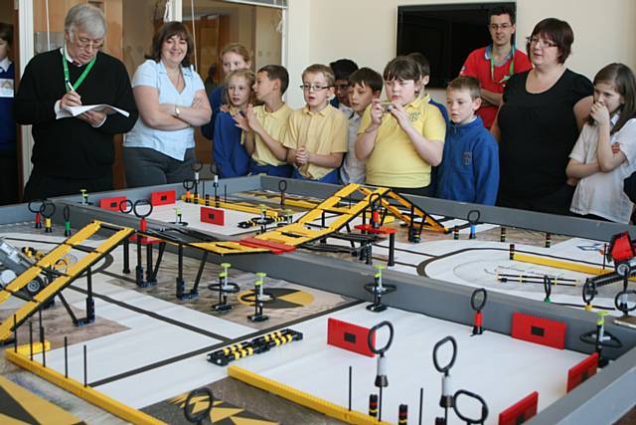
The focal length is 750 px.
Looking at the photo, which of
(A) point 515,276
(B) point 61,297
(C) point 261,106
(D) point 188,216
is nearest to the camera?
(B) point 61,297

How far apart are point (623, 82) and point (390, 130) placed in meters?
1.25

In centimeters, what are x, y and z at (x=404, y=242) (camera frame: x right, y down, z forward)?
(35, 12, 304)

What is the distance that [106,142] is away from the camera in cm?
409

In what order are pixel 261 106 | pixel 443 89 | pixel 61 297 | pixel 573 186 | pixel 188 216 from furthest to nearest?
pixel 443 89 > pixel 261 106 > pixel 573 186 > pixel 188 216 > pixel 61 297

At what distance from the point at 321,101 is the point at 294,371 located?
321cm

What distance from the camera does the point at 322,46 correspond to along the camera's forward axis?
26.1ft

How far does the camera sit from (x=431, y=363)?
5.73ft

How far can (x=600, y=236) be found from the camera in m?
3.14

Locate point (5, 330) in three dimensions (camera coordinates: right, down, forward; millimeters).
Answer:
(-770, 291, 1858)

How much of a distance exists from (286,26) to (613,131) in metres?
4.56

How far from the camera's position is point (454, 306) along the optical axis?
2049 mm

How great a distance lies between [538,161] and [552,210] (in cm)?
29

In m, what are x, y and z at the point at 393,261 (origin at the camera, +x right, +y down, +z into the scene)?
(0.26, 0.17, 2.66)

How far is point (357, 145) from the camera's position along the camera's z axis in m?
4.34

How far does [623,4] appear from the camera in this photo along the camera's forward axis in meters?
5.89

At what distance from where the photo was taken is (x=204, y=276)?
2498 mm

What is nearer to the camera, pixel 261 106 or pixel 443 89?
pixel 261 106

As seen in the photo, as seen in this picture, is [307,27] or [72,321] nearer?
[72,321]

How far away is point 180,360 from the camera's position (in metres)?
1.76

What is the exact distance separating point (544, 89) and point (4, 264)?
318 cm

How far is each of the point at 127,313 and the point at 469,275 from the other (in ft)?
3.78

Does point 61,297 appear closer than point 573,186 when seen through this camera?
Yes
